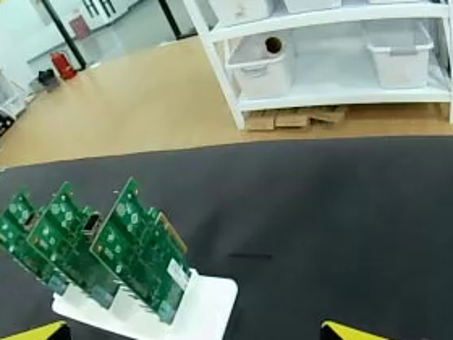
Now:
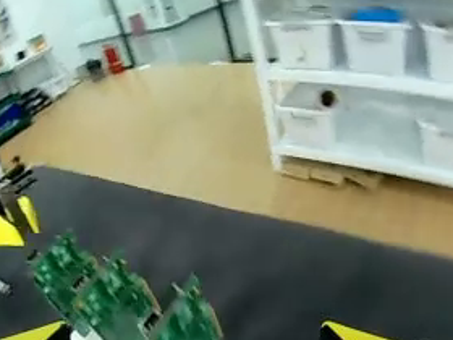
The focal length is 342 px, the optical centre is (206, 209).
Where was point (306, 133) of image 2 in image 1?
[261, 85]
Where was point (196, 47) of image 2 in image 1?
[141, 34]
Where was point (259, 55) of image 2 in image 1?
[199, 22]
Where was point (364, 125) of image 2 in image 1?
[316, 63]
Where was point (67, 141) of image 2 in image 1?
[34, 153]
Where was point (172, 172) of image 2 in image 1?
hidden
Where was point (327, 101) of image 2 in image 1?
[273, 48]
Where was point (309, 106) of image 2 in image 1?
[258, 57]
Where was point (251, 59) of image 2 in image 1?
[195, 31]
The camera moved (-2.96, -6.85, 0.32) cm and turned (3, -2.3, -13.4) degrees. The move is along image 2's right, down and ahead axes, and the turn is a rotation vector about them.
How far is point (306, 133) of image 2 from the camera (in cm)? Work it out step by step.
Same point in image 1: (261, 85)
Lens distortion: too large to triangulate
Estimated depth ≈ 157.9 cm
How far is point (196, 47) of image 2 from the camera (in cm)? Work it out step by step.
Same point in image 1: (141, 34)
Lens distortion: too large to triangulate
Estimated depth ≈ 371.0 cm
